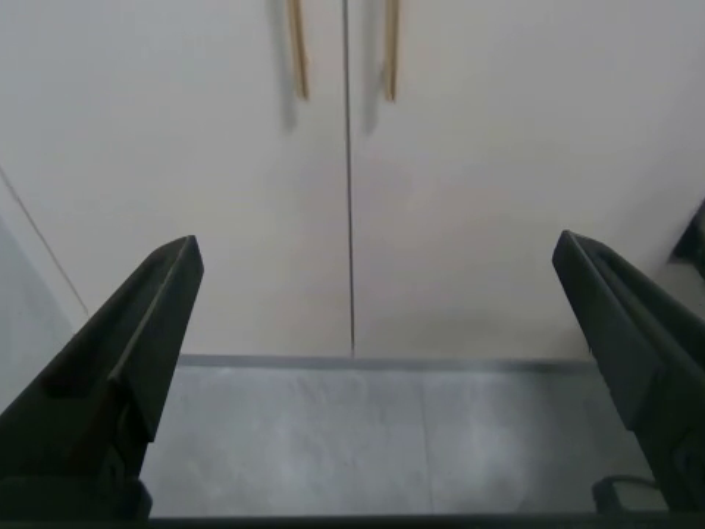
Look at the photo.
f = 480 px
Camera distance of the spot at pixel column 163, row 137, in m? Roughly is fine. Looks like 0.49 metres.
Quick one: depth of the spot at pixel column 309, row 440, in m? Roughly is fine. Approximately 0.76 metres.
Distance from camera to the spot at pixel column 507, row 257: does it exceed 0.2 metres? yes
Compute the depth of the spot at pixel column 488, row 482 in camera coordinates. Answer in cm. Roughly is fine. Depth: 72 centimetres.
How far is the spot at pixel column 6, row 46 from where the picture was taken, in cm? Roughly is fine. The camera is 43 centimetres from the spot at pixel column 6, row 46.
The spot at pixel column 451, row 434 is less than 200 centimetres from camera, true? yes
